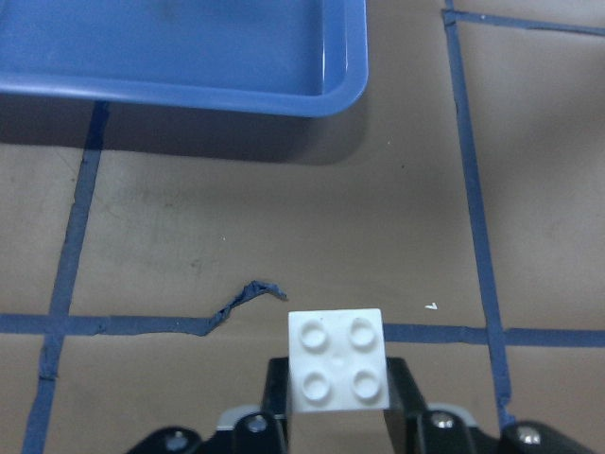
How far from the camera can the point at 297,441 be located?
21.9cm

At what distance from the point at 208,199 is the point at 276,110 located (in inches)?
2.58

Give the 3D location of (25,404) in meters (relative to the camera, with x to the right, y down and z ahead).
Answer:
(-0.135, 0.086, 0.212)

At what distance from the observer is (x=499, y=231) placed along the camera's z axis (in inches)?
10.82

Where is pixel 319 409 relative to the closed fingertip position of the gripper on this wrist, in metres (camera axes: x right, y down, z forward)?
(-0.007, 0.001, -0.018)

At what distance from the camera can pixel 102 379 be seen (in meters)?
0.22

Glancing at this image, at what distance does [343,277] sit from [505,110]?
17.3 centimetres

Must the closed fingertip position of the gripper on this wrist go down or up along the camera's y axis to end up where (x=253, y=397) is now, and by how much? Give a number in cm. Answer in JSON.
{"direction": "down", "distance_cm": 2.9}

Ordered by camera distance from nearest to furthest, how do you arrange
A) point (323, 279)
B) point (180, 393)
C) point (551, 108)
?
1. point (180, 393)
2. point (323, 279)
3. point (551, 108)

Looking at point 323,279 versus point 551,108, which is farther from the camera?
point 551,108

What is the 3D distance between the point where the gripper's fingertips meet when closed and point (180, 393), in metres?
0.10

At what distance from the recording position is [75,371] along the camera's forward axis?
22.0cm

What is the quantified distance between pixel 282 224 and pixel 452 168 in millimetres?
119

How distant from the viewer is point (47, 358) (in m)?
0.22

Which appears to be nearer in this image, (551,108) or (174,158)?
(174,158)

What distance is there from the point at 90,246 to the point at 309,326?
0.15 metres

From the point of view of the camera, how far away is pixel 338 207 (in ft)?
0.88

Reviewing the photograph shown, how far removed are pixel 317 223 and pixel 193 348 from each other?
0.10 metres

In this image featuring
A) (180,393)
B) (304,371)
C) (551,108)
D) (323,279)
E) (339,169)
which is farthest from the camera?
(551,108)

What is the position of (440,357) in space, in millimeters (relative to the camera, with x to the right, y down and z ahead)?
(75, 72, 242)

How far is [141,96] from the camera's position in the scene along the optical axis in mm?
242

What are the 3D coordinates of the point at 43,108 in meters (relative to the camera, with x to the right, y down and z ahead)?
(-0.161, -0.073, 0.270)

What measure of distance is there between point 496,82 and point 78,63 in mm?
288

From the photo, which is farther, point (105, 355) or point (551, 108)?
point (551, 108)

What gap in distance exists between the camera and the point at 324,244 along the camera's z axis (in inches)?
10.18

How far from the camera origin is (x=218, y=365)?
0.23 meters

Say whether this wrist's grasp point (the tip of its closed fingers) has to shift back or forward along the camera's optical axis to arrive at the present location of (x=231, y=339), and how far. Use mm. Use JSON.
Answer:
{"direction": "forward", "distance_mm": 73}
